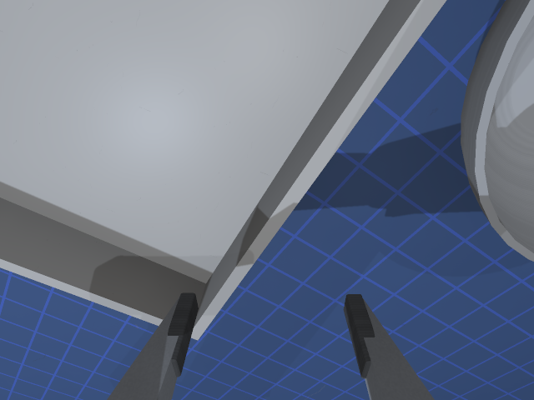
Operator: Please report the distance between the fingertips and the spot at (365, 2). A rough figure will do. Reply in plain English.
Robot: approx 13 cm
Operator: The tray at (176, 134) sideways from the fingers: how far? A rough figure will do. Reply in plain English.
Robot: Something like 5 cm to the left.
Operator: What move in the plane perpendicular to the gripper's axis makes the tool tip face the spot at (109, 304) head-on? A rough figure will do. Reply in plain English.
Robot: About 9 cm to the left and 3 cm down.
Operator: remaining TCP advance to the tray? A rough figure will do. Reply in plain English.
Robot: It's 6 cm.
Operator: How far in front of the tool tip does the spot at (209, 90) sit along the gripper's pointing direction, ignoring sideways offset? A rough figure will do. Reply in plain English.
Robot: About 6 cm, forward only.
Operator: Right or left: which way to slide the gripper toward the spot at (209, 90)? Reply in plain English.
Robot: Left, no doubt.
